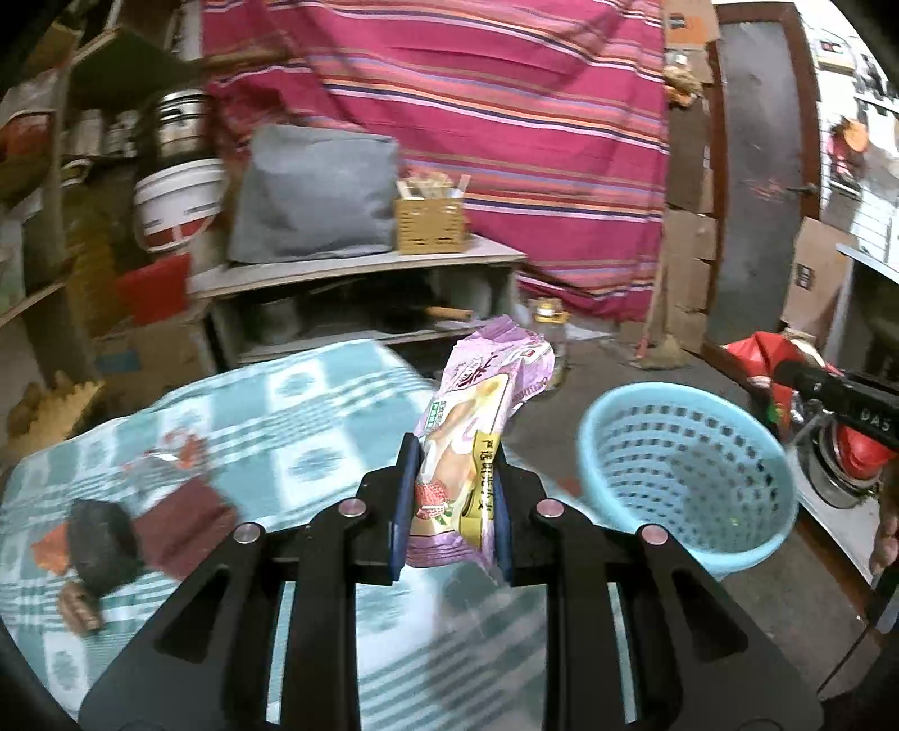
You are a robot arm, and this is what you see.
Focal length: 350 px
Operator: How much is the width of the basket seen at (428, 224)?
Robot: about 6.3 in
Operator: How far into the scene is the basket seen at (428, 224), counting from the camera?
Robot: about 29.9 in
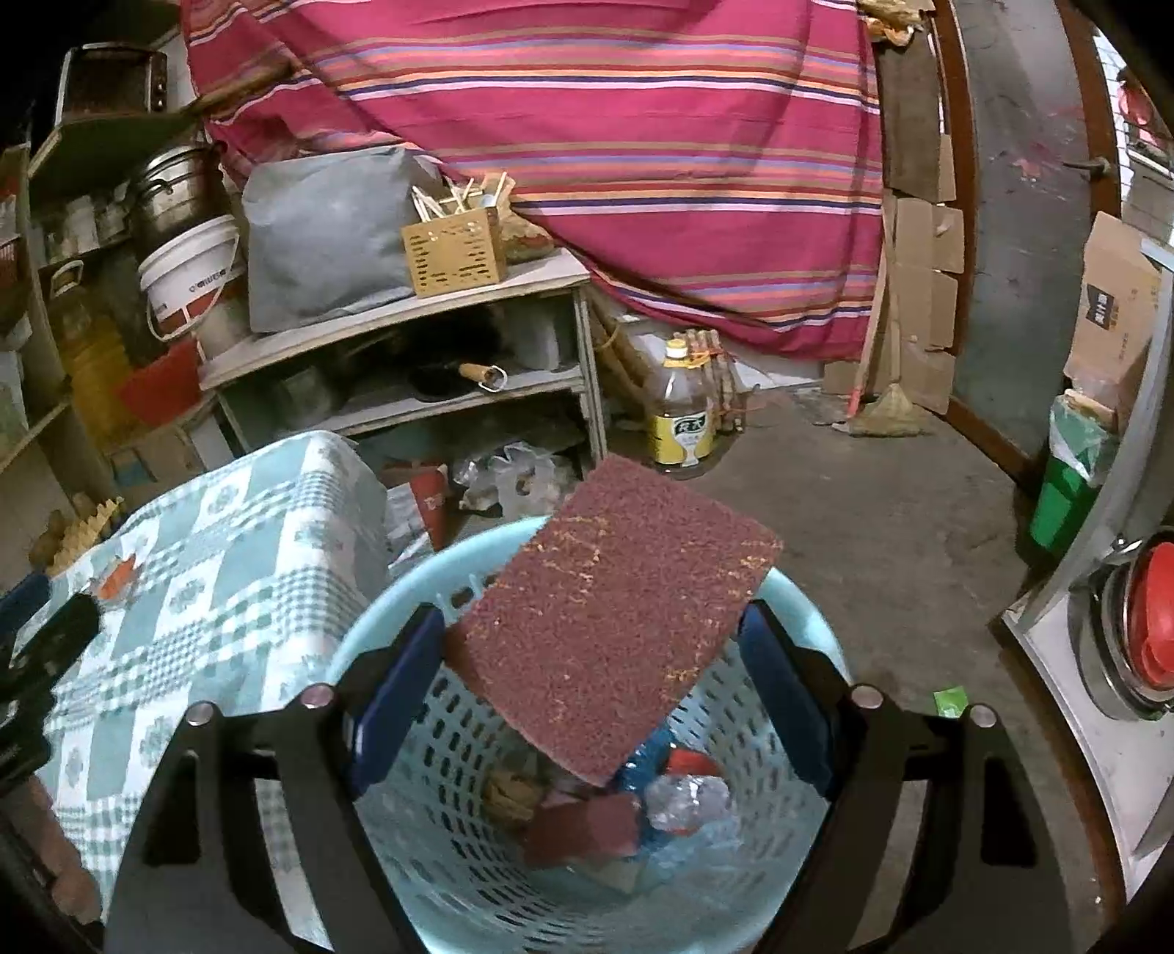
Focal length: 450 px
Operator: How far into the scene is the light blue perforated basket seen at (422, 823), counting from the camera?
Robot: about 7.5 in
